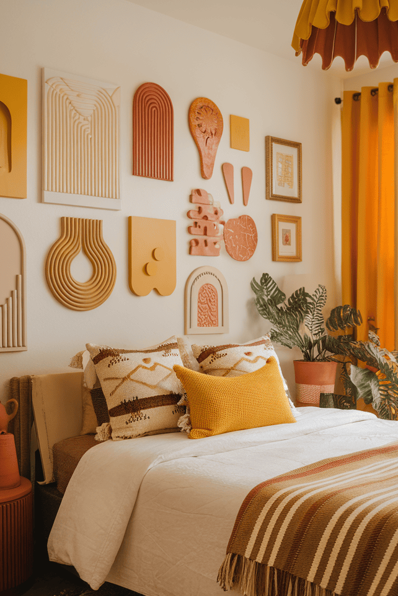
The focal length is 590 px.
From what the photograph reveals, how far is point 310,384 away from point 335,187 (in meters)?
1.60

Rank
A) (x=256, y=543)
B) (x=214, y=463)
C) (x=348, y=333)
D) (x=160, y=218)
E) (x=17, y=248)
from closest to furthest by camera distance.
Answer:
1. (x=256, y=543)
2. (x=214, y=463)
3. (x=17, y=248)
4. (x=160, y=218)
5. (x=348, y=333)

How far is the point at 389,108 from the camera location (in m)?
4.04

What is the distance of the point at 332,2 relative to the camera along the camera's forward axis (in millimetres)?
1802

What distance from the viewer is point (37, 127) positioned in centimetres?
287

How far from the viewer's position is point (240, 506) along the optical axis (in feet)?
5.59

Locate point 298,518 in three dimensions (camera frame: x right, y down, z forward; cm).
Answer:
(27, 59, 158)

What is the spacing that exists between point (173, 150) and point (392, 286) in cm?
173

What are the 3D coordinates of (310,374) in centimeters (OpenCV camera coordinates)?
(69, 47, 364)

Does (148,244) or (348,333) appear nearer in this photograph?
(148,244)

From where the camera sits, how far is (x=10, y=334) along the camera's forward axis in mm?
2727

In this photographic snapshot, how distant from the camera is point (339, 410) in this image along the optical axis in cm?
301

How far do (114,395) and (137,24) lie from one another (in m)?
2.07

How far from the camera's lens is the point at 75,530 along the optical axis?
2.18 metres

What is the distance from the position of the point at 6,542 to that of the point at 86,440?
51cm

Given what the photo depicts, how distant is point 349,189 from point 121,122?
180cm

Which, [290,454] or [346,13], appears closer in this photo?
[346,13]

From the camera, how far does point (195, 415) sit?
2.46 m

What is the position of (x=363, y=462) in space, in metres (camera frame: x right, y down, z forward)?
(0.57, 0.57, 2.04)

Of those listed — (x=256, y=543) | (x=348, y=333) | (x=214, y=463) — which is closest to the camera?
(x=256, y=543)

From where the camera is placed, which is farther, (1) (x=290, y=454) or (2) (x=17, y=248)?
(2) (x=17, y=248)

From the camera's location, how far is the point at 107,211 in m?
3.10

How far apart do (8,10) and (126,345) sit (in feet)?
5.65
